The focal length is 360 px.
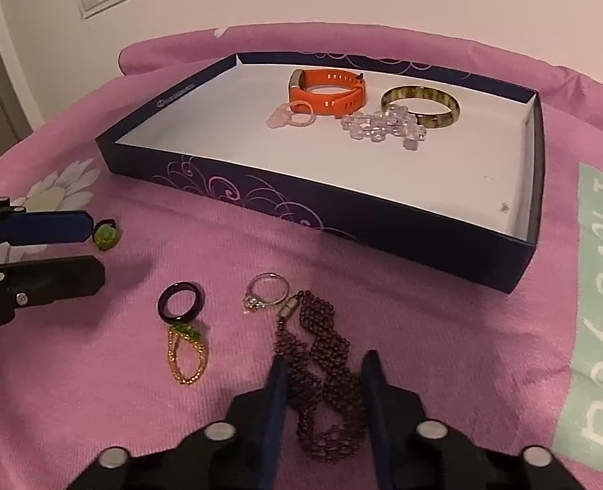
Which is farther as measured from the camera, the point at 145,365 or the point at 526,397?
the point at 145,365

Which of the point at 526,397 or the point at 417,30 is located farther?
the point at 417,30

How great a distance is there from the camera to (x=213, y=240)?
182mm

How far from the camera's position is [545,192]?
0.177 m

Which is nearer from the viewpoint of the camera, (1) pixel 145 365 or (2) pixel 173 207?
(1) pixel 145 365

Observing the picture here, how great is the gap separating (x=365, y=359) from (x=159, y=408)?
0.273 ft

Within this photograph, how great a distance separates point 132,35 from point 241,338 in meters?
0.669

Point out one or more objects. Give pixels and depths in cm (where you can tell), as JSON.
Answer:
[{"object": "pink cloth", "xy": [436, 330], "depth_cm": 12.9}, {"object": "dark beaded bracelet", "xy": [321, 376]}]

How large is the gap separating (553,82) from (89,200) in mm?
410

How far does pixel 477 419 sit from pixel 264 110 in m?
0.265

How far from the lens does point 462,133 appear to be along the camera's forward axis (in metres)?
0.224

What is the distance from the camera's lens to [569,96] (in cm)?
23.7

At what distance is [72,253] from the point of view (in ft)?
0.641

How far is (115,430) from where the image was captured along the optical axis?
11.5 centimetres

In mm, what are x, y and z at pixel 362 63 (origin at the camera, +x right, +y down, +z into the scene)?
(51, -162, 280)

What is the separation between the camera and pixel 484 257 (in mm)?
129

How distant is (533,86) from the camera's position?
255 mm

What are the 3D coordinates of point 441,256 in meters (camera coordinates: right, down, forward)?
(0.059, 0.004, 0.142)
